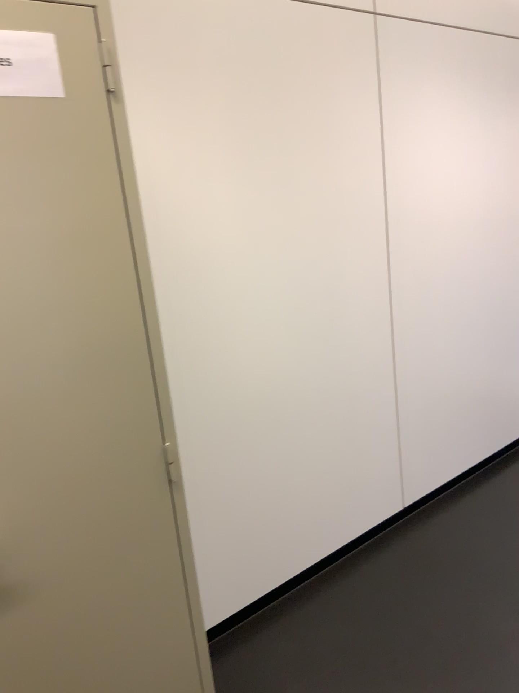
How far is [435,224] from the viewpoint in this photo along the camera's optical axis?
2598 millimetres

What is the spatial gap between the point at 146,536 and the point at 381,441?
1504 mm

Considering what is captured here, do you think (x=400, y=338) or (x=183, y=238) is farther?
(x=400, y=338)

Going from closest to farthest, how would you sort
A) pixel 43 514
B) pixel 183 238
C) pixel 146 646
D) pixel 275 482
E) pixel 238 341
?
pixel 43 514 < pixel 146 646 < pixel 183 238 < pixel 238 341 < pixel 275 482

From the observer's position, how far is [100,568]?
1.18 metres

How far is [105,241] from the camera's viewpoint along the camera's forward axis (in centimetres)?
112

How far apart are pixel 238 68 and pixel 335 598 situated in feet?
6.27

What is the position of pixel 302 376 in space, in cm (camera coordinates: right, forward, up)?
(17, 219, -14)

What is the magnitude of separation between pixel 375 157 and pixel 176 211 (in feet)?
3.16

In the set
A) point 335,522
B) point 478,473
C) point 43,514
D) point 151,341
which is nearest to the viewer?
point 43,514

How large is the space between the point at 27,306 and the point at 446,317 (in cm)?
213

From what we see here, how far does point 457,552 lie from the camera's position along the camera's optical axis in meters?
2.38

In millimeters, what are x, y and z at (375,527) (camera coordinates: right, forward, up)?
(517, 2545, -831)

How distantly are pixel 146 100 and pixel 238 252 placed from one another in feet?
1.79

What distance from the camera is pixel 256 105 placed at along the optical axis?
1.92 metres

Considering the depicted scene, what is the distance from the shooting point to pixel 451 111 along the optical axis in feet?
8.48

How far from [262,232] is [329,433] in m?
0.85

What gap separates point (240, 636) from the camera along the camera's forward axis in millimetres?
2047

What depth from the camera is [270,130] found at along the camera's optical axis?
1968 millimetres

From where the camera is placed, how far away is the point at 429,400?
8.93ft

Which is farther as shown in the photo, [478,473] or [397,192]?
[478,473]

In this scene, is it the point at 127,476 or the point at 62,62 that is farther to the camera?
the point at 127,476

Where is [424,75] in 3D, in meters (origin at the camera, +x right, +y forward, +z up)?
(0.70, 2.44, 1.11)
